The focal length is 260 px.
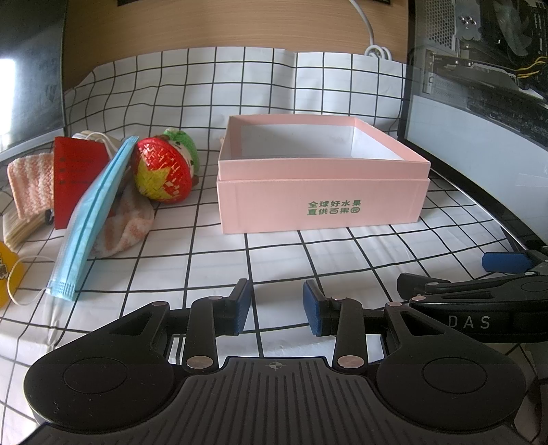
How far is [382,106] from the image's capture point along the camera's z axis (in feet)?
1.233

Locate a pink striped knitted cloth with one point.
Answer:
(29, 185)

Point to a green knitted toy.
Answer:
(185, 141)

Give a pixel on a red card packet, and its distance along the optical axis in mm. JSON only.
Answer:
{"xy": [79, 181], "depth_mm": 196}

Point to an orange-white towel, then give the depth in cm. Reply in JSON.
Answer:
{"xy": [127, 226], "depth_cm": 20.4}

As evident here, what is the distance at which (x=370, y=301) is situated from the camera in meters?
0.170

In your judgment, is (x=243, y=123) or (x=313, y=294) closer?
(x=313, y=294)

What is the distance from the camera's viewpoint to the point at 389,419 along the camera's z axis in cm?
3.9

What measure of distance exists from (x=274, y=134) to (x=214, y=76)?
14.2cm

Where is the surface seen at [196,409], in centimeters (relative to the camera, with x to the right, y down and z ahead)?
(-1.7, 3.9, 4.3)

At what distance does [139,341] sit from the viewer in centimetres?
6.4

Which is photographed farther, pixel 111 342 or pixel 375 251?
pixel 375 251

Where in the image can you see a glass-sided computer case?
(480,137)

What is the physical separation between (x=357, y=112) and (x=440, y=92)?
0.149m

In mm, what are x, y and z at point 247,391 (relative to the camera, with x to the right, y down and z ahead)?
(-7, 37, 50)

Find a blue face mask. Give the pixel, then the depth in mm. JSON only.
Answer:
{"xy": [92, 219], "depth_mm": 170}

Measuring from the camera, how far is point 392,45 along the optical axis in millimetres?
347

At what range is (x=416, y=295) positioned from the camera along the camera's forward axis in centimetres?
15.0

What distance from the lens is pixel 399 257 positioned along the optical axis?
208mm

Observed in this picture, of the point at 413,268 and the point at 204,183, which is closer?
the point at 413,268

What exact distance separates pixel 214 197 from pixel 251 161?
101 millimetres

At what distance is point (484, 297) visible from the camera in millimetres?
90

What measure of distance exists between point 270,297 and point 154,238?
125 mm
